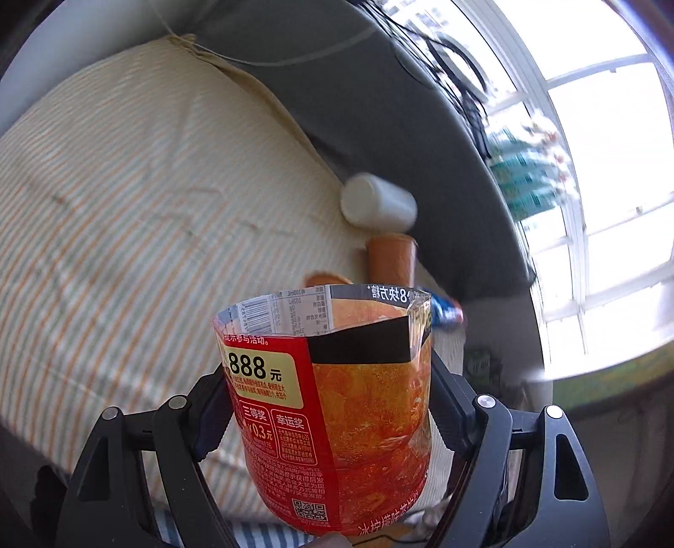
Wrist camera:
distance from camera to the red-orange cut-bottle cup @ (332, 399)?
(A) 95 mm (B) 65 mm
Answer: B
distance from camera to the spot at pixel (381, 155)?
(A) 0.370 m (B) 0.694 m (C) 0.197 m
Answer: A
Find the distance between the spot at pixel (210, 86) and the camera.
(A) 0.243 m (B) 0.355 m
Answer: A
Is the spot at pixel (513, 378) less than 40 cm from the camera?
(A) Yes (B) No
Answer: B
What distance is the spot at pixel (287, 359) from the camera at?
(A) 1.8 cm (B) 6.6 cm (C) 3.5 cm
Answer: B
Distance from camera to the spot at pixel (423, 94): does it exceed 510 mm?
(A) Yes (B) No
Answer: B
